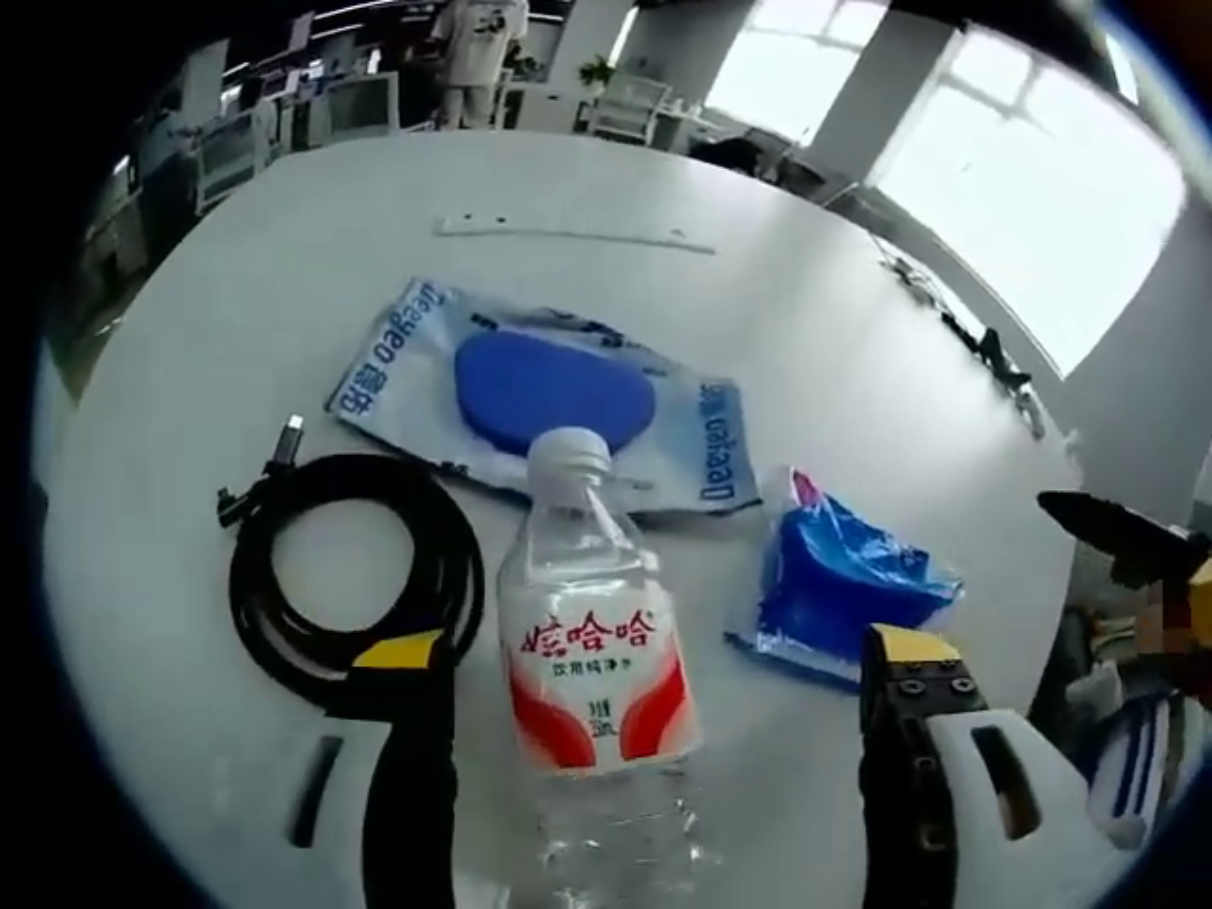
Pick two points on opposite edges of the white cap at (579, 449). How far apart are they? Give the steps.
True span ≈ 2.9 cm
Edges: (530, 452), (607, 448)
Span in pixels = √((607 - 530)² + (452 - 448)²) = 77 px
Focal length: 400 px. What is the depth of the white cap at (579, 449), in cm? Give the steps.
Depth = focal length × true span / span in pixels = 400 × 2.9 / 77 = 15.1 cm
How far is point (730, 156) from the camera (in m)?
1.866
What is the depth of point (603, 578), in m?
0.108
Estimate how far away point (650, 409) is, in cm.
21.3
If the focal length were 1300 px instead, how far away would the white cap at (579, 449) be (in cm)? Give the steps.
Depth = focal length × true span / span in pixels = 1300 × 2.9 / 77 = 49.0 cm
